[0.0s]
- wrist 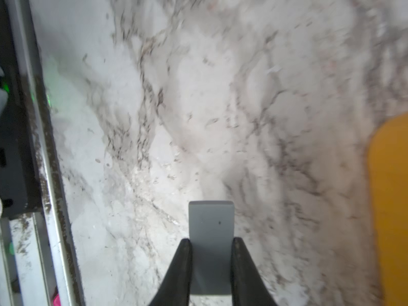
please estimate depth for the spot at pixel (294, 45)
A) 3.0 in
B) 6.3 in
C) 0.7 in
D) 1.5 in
B
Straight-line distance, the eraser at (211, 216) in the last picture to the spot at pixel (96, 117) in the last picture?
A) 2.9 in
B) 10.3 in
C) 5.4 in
C
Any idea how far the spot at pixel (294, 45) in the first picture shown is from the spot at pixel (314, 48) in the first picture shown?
0.8 in.
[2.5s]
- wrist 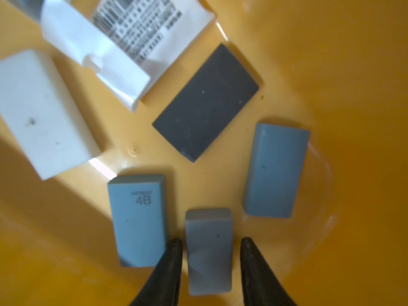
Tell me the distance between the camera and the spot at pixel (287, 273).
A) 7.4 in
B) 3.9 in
B
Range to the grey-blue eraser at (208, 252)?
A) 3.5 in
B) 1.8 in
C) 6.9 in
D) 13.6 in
A
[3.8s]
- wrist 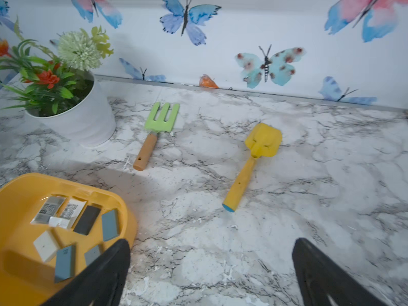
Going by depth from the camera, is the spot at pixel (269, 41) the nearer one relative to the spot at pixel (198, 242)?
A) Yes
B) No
B
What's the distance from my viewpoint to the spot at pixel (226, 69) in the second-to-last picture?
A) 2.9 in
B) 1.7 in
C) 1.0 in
A
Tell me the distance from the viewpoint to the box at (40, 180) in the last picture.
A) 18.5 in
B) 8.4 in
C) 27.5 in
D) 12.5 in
D
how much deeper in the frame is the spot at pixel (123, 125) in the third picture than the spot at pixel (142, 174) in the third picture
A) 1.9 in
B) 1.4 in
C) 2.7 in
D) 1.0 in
C
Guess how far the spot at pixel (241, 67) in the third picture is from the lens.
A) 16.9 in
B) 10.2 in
A
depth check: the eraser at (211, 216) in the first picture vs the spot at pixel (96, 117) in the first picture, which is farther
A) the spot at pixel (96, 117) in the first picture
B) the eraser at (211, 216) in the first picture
A
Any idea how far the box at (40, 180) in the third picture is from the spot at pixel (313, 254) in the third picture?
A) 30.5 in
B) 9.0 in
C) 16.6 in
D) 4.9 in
C
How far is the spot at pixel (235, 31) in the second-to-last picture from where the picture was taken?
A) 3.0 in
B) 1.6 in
A
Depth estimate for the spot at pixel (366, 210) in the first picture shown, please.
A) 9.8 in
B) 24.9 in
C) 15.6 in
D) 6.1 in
D
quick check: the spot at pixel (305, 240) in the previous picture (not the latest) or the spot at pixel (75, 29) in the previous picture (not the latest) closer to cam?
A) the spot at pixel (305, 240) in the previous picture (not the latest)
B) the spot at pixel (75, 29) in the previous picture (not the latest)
B
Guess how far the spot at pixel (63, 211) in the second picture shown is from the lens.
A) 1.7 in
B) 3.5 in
B
